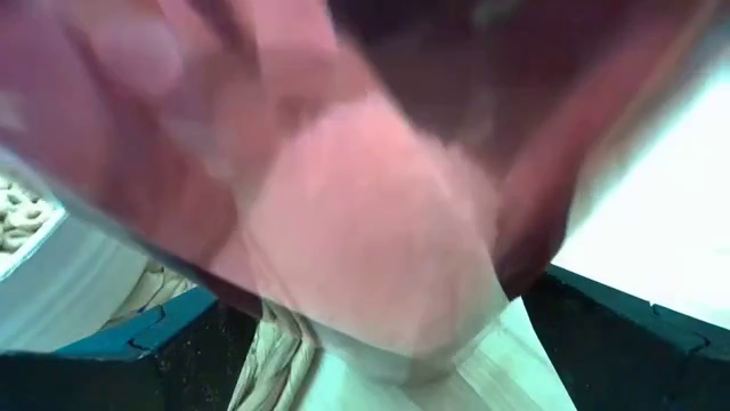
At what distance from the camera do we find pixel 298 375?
0.484 feet

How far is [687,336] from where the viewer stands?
0.061m

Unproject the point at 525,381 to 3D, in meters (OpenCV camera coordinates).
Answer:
(0.064, 0.069, 0.144)

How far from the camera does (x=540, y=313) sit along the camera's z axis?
98 millimetres

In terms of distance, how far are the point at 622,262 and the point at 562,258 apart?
25mm

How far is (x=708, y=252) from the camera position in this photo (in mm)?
166

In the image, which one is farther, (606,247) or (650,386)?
(606,247)

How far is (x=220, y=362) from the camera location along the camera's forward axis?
8.2cm

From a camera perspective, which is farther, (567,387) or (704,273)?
(704,273)

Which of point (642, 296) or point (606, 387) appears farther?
point (642, 296)

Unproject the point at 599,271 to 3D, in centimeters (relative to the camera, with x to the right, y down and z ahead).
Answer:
(10.9, 2.9, 16.7)

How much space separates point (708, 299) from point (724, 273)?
0.017 m

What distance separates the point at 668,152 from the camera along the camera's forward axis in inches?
7.90

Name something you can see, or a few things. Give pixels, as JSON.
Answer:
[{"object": "cup", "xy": [375, 230]}]

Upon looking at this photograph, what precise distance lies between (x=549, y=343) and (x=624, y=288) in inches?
3.74

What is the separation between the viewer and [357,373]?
0.151 m

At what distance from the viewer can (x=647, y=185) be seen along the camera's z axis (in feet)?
0.626
